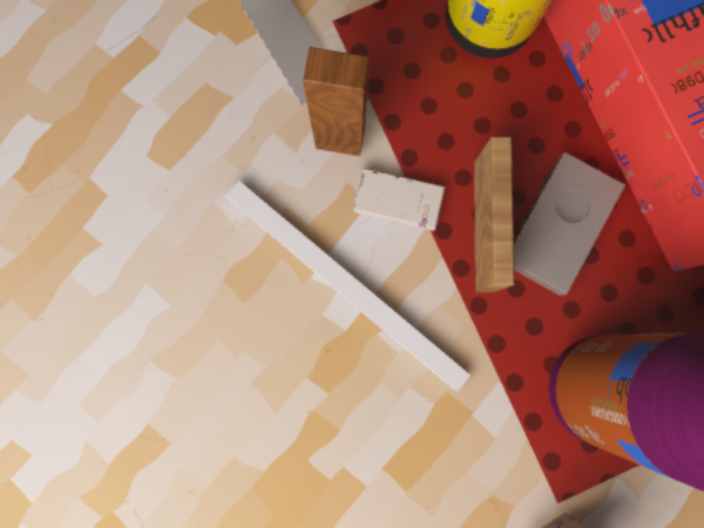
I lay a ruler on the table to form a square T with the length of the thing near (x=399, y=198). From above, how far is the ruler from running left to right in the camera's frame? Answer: 77 degrees
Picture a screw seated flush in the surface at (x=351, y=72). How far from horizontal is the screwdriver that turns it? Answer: 90 degrees
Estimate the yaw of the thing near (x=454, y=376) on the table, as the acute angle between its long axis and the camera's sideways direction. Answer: 40 degrees
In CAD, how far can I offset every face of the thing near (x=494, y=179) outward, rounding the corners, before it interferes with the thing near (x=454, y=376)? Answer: 4.2cm
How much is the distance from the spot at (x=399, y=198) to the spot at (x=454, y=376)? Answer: 11.3cm
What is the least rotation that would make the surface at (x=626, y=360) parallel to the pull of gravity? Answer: 0 degrees
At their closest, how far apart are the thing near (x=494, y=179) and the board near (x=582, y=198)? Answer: 0.5cm
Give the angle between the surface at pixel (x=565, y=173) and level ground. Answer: 0 degrees
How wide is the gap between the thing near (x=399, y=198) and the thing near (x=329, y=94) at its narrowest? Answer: 0.9cm
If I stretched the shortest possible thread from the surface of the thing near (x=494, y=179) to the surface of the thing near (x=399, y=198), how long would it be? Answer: 2.0cm
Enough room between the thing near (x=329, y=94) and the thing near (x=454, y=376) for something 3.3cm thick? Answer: Yep
